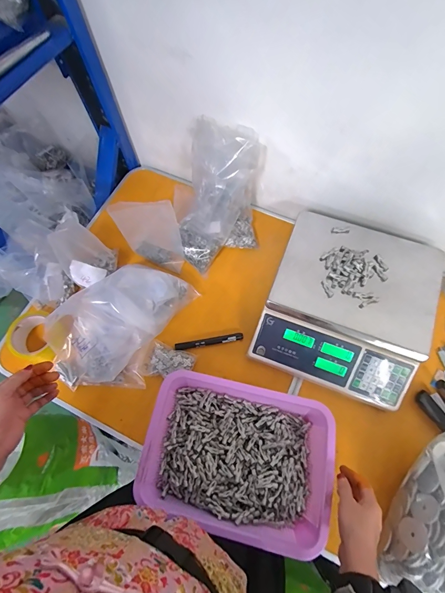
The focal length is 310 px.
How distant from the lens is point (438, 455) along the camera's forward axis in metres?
0.496

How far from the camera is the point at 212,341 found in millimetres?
643

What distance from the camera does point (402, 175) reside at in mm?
542

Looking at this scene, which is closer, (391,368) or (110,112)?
(391,368)

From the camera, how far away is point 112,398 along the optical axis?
609mm

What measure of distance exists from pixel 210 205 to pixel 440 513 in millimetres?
659

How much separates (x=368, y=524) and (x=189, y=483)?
26.4cm

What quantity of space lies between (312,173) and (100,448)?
3.390ft

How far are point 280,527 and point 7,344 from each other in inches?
24.21

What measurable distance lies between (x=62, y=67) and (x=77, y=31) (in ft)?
0.246

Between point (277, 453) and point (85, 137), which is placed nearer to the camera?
point (277, 453)

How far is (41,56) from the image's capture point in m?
0.511

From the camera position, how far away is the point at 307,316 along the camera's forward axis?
0.567 metres

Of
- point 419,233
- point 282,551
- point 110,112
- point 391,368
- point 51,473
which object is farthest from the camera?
point 51,473

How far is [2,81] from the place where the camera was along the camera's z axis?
1.531ft

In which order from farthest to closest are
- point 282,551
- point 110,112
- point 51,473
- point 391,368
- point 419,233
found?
point 51,473
point 110,112
point 419,233
point 391,368
point 282,551

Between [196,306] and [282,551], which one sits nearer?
[282,551]

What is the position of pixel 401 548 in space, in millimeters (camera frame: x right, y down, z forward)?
(272, 384, 467)

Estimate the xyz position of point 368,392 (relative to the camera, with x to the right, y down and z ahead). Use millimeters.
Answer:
(273, 180, 572)

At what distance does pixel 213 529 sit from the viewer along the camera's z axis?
0.466 metres

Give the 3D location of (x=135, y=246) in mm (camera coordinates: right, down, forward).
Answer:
(-204, -117, 719)

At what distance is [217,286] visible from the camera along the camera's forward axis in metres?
0.690

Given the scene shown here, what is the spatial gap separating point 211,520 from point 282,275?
422 millimetres
